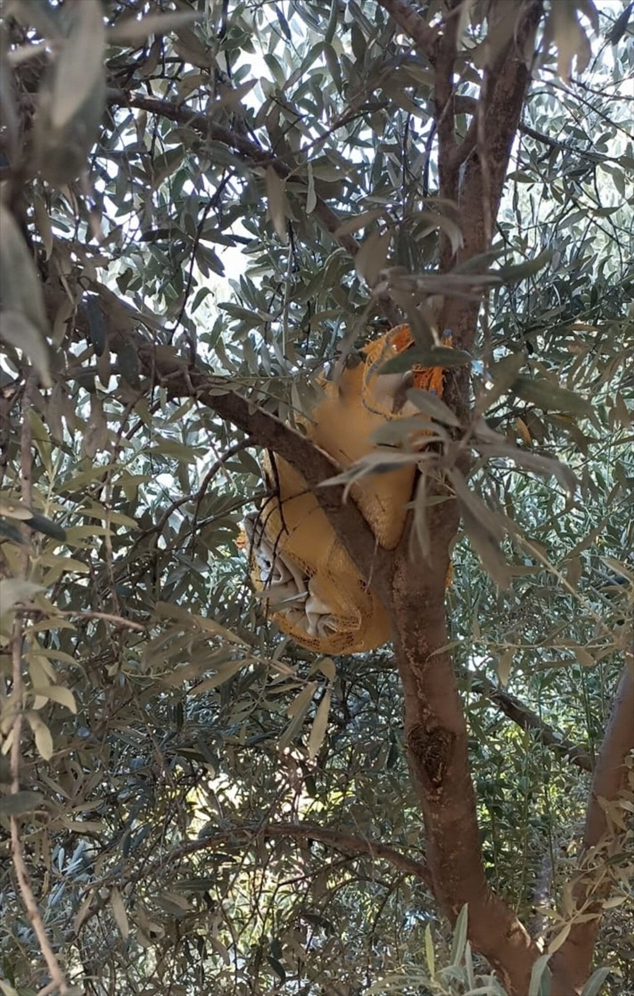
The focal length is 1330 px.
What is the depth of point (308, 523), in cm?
194.2
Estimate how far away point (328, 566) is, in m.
1.96
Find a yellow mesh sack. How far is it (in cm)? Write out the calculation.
Location: (308, 535)
Edge pixels: (302, 645), (389, 332)
Span in pixels = sqrt((389 - 302)^2 + (645 - 332)^2) = 325 px
Actual span: about 47.6 cm
Depth = focal length * actual span / span in pixels = 1330 * 47.6 / 325 = 194.8 cm
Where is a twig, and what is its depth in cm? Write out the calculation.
Location: (530, 720)
Edge pixels: (465, 671), (591, 767)
Span in pixels = sqrt((591 - 465)^2 + (767 - 671)^2) = 158 px
Actual span: about 31.3 cm
Depth = focal length * actual span / span in pixels = 1330 * 31.3 / 158 = 263.5 cm
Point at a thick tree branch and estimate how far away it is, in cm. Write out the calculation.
Location: (251, 425)
Edge pixels: (48, 288), (391, 557)
Span in pixels = sqrt((391 - 48)^2 + (557 - 288)^2) = 436 px
Actual span: about 57.4 cm
Depth = focal length * actual span / span in pixels = 1330 * 57.4 / 436 = 175.1 cm
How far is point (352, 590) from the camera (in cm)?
198.0
